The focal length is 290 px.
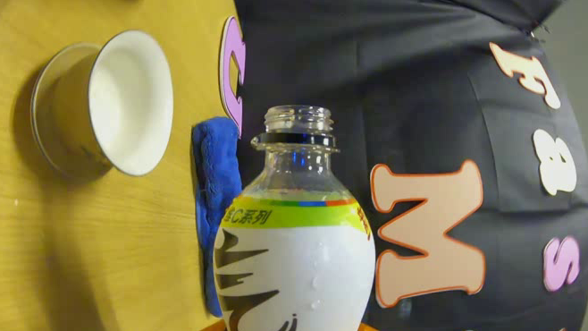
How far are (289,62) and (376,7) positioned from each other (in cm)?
42.3

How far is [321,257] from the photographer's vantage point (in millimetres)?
78

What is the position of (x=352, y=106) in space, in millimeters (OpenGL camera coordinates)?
(175, 206, -840)

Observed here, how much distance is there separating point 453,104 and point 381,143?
0.320 meters

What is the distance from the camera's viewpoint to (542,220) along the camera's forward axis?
685 mm

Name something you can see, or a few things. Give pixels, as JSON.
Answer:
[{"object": "teacup", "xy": [105, 104]}]

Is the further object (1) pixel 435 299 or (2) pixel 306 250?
(1) pixel 435 299

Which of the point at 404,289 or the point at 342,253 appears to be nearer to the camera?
the point at 342,253

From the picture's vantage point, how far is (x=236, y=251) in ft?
0.268

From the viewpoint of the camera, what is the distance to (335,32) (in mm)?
885

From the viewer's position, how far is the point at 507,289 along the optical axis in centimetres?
63.6

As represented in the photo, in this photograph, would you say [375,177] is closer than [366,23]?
Yes

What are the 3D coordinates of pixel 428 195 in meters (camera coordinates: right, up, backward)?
(0.357, -0.082, -0.700)

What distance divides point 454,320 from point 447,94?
804 millimetres

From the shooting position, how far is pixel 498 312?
0.621 metres

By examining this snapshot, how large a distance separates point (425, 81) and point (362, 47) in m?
0.246

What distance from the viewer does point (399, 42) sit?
2.923 feet

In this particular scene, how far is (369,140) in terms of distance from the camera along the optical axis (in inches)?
31.02
